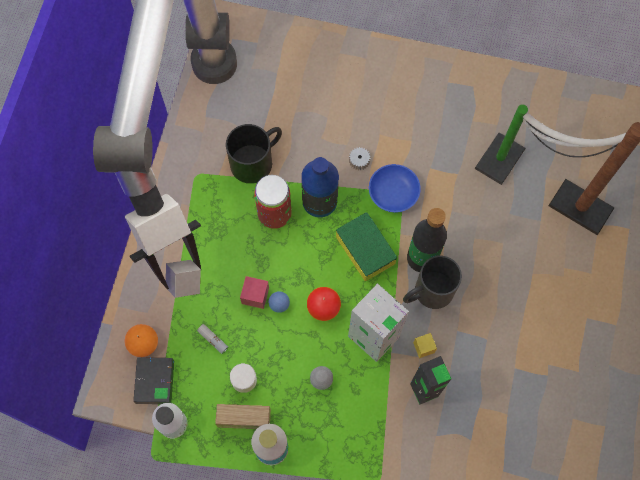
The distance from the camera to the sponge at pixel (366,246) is 1.78 meters.
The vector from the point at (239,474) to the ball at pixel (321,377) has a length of 0.96 meters.
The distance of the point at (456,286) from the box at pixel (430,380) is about 0.25 meters.
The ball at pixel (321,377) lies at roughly 1.69 meters from the camera.
